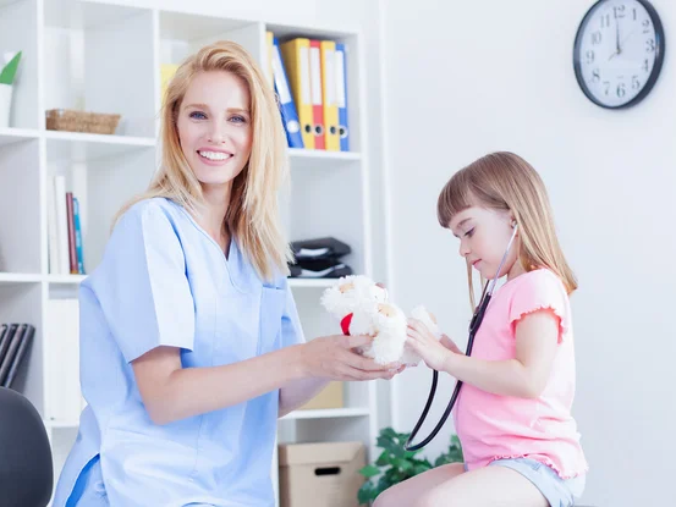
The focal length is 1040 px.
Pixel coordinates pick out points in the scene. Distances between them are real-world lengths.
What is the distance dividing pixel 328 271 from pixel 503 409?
1.70 metres

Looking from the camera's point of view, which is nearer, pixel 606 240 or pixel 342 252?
pixel 606 240

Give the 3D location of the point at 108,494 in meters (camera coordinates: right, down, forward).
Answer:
(-0.33, 0.35, 1.50)

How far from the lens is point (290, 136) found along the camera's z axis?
341 centimetres

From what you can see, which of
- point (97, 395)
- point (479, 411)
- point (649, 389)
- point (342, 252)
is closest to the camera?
point (97, 395)

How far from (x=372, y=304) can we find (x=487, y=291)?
471mm

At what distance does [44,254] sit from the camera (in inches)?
116

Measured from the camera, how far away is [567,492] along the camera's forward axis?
1.74 m

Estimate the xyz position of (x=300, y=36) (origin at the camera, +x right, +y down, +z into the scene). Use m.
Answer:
(-0.13, -0.73, 3.53)

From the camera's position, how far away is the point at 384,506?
1917mm

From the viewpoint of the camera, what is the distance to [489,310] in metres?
1.89

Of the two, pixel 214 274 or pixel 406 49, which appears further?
pixel 406 49

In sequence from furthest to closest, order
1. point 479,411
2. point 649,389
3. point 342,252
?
point 342,252
point 649,389
point 479,411

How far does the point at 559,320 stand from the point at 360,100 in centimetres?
182

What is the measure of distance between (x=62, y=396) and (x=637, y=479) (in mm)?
1591

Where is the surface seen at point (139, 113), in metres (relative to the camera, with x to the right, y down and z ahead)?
(-0.61, -0.43, 3.21)

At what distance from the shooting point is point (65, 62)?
3398 millimetres

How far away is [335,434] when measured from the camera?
3.60 meters

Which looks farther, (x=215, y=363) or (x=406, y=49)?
(x=406, y=49)

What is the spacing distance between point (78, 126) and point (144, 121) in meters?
0.21

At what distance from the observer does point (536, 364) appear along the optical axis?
175cm

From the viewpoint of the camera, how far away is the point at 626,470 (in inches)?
108

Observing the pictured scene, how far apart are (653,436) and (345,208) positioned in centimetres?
134
